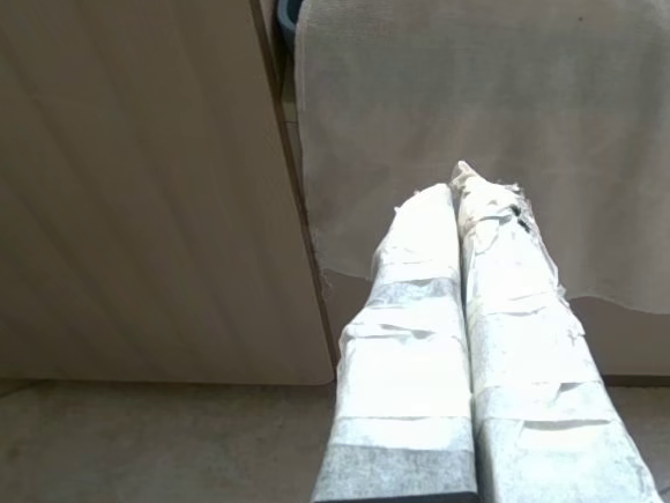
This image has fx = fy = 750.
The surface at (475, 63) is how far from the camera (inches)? 13.8 inches.
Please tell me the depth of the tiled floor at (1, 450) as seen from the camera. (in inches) 29.3 inches.
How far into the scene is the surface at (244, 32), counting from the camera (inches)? 13.0 inches.
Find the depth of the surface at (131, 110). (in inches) 14.9 inches.
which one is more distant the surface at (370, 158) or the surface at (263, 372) The surface at (263, 372).
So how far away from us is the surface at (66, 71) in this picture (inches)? 14.0 inches.
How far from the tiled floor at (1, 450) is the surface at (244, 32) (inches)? 22.8 inches.
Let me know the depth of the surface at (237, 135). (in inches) 15.4 inches.
